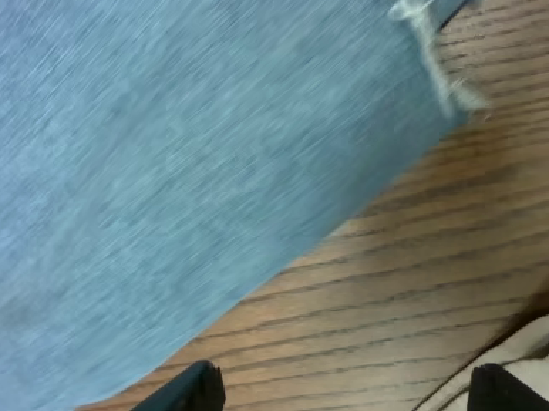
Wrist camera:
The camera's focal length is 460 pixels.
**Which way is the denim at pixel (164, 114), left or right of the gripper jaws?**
Left

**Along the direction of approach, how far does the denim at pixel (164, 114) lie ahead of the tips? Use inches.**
4.5 in

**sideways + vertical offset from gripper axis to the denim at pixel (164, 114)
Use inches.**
Left 2.9 in and up 1.3 in

